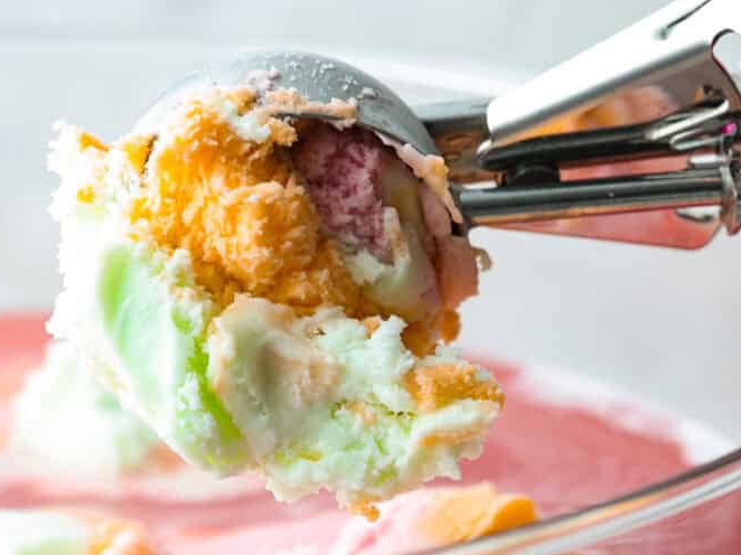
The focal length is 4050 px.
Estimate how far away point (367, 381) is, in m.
0.57
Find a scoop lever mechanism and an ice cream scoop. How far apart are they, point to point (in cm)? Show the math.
Scoop lever mechanism: at (650, 115), depth ≈ 60.8 cm
Ice cream scoop: at (274, 287), depth ≈ 56.9 cm
Difference in the image plane ≈ 6.3 cm
Depth difference = 60.8 - 56.9 = 3.9 cm
Total distance = sqrt(difference in the image plane^2 + depth difference^2) = sqrt(6.3^2 + 3.9^2) = 7.4 cm
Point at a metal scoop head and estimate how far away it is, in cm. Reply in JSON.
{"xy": [306, 85], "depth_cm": 57.3}
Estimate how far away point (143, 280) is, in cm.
56.5
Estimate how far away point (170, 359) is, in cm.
56.4
